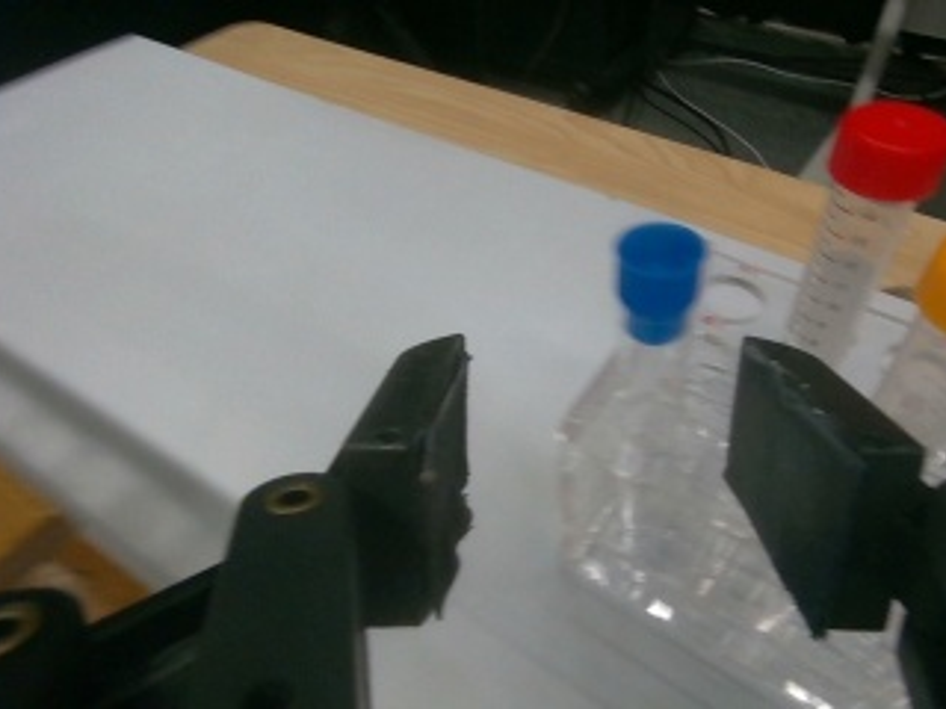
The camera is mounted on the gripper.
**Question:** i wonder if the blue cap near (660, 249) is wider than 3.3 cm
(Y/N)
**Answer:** N

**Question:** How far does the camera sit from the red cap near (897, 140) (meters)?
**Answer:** 0.119 m

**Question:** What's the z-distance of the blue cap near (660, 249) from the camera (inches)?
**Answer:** 4.6 in

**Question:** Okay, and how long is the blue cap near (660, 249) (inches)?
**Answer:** 0.9 in

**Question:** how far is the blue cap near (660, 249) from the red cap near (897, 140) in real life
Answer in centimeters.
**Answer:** 5.0 cm

